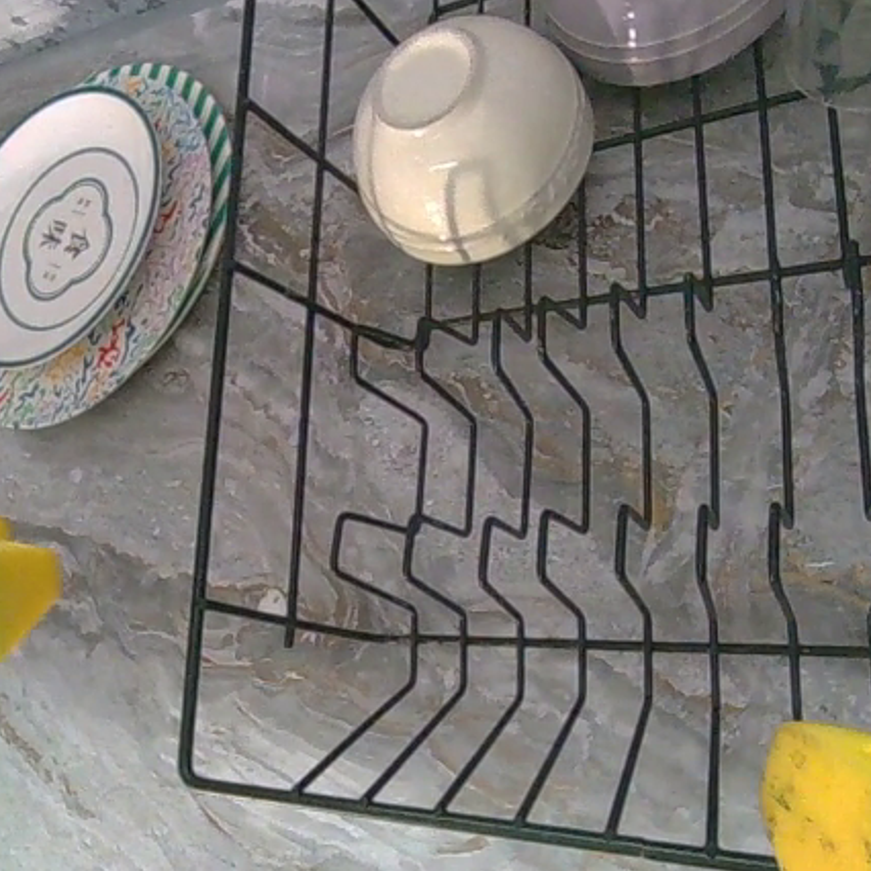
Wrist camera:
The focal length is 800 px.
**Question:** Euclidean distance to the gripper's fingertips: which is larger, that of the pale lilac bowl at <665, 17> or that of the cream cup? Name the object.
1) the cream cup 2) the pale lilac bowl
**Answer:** 2

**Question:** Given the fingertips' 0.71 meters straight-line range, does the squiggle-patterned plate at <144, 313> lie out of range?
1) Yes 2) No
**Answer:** 2

